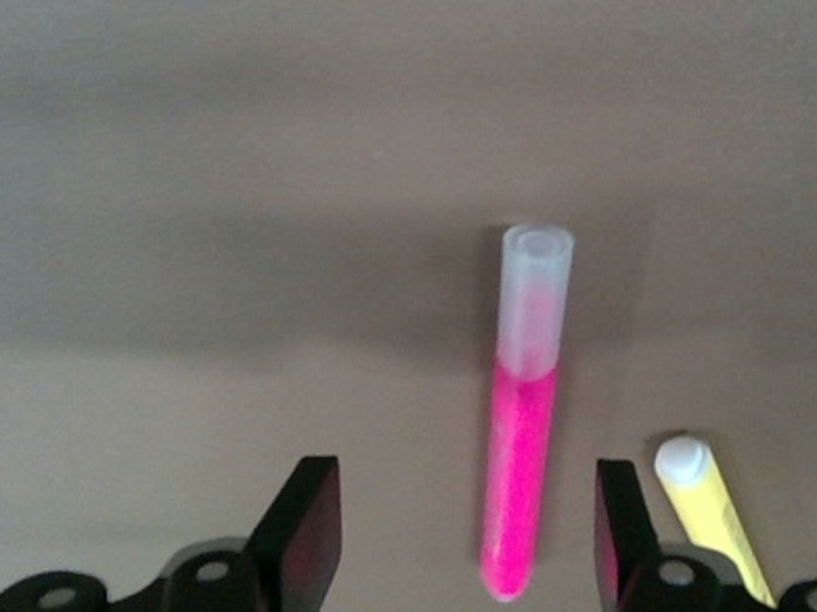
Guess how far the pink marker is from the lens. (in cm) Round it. Roughly 20 cm.
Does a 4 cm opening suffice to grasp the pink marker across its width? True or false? True.
